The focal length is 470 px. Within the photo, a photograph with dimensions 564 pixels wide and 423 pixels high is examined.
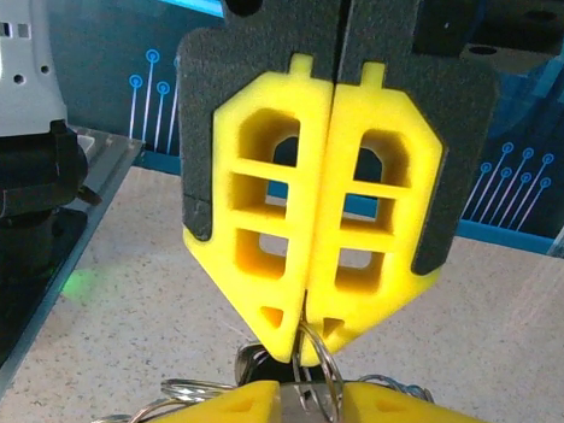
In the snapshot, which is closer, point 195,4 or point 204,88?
point 204,88

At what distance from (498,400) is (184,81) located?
463 mm

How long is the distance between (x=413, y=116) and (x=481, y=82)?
11 millimetres

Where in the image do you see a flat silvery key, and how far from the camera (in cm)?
(299, 419), 10.4 cm

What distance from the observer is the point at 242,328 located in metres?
0.433

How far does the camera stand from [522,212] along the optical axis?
0.771m

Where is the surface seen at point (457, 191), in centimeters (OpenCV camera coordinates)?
(3.1, -0.4, 8.1)

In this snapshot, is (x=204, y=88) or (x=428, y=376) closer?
(x=204, y=88)

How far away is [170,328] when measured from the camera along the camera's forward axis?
0.413 metres

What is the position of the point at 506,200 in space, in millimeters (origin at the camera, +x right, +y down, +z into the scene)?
(371, -18, 760)

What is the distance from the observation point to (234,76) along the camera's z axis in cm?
7.9

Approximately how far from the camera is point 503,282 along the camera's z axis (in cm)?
62.2

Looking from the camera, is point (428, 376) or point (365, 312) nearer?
point (365, 312)

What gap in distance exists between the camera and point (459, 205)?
3.24 inches

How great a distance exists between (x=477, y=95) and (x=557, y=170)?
2.547ft

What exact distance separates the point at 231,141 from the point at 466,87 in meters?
0.040

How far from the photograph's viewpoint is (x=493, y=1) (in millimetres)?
91

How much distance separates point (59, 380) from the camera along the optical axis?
345mm
